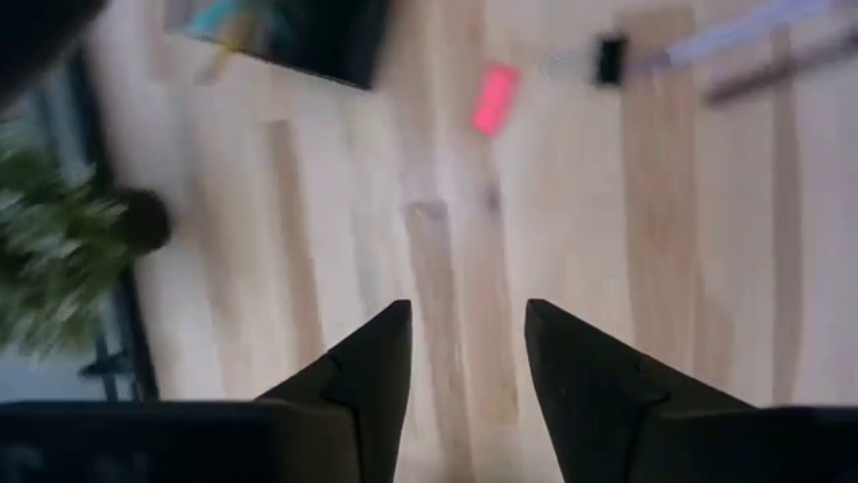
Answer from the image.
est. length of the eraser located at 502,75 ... 5 cm
